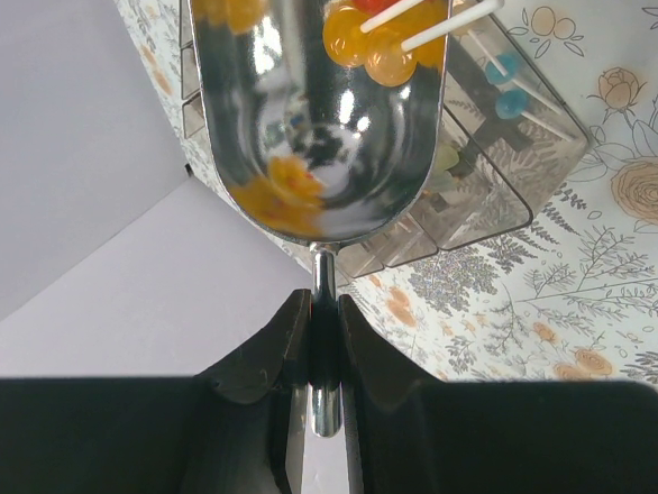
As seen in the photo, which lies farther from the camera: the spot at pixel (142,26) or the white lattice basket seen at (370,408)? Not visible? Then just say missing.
missing
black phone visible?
No
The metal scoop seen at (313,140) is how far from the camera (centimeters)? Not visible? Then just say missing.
12.3
